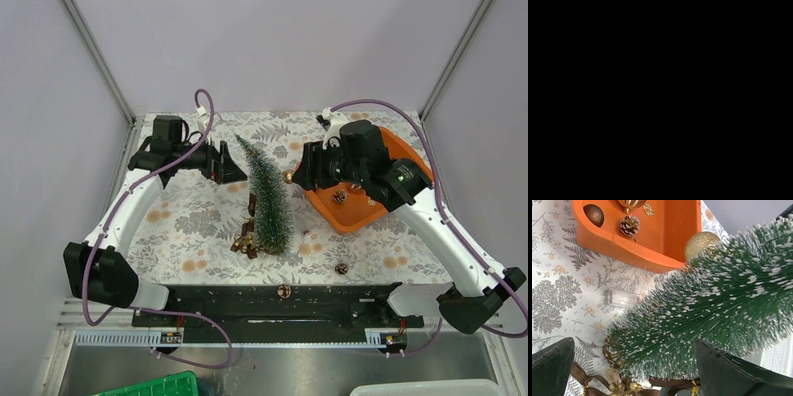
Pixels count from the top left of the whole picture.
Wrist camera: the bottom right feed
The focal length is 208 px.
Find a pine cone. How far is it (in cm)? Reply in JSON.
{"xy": [629, 225], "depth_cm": 44.5}
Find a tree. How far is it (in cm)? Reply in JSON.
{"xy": [720, 309], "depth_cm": 13.9}
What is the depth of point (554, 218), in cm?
40.3
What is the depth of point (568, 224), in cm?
41.7
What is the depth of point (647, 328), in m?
0.205
